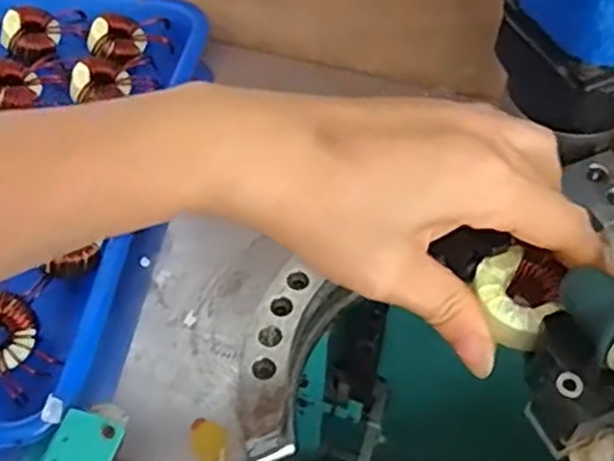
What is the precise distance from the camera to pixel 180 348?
1.304 ft

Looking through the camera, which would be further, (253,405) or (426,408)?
(426,408)

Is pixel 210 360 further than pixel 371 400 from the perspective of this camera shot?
No

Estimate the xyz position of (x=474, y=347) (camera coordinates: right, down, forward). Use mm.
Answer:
(63, 44, 278)

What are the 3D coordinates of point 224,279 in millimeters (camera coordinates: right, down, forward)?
(-48, 28, 425)

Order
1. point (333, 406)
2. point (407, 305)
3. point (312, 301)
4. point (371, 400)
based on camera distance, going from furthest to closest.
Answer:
point (371, 400), point (333, 406), point (312, 301), point (407, 305)

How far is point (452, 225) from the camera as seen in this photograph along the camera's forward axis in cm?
26.0

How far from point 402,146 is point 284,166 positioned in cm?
4.1

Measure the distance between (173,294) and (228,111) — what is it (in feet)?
0.655

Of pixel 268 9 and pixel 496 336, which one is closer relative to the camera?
pixel 496 336

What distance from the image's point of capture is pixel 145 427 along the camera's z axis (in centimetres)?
38.4

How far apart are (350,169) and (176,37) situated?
0.334 m

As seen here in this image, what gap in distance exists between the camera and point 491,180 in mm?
248

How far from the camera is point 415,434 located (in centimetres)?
114.4

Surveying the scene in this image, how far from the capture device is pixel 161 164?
9.25 inches

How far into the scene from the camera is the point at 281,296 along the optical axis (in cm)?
37.5

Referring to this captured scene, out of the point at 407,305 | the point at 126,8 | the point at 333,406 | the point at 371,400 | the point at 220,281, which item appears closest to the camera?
the point at 407,305

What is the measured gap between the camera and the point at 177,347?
0.398 m

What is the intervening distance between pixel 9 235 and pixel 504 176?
6.85 inches

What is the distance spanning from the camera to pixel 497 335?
0.905 feet

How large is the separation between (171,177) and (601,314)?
149 millimetres

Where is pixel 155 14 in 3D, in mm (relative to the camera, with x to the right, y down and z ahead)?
(-112, -158, 534)

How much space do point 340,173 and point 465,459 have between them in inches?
38.42
